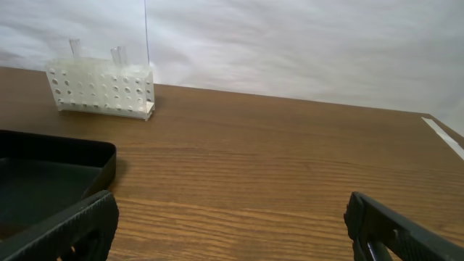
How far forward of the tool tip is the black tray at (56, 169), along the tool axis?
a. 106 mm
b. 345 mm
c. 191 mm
c.
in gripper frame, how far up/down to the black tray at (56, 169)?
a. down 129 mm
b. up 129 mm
a.
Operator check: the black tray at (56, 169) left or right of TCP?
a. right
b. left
b.
